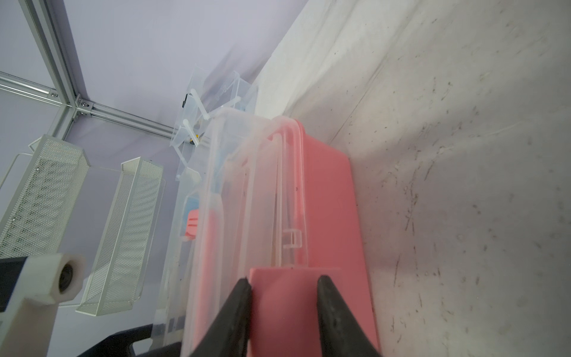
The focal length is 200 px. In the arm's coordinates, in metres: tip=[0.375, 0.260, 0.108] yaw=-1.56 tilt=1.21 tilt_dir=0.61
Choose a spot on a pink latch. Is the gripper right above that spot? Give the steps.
Pink latch: at (287, 309)
Going straight down, the gripper lands at: (283, 289)
Error right in the image ≈ 0.009 m
Error up in the image ≈ -0.007 m
Image right, in the arm's axes = (cos(yaw), sin(yaw)) = (cos(-1.56), sin(-1.56)) = (0.011, -1.000)
Image up, in the arm's axes = (-sin(yaw), cos(yaw)) = (1.000, 0.011)
Move = error right × image right + error up × image up = 0.009 × (0.011, -1.000) + (-0.007) × (1.000, 0.011) = (-0.007, -0.009) m
New position = tip + move = (0.375, 0.260) + (-0.007, -0.009) = (0.368, 0.251) m
Distance to move = √((-0.007)² + (-0.009)²) = 0.011 m
Lined up (within 0.02 m)? 0.011 < 0.02, so yes
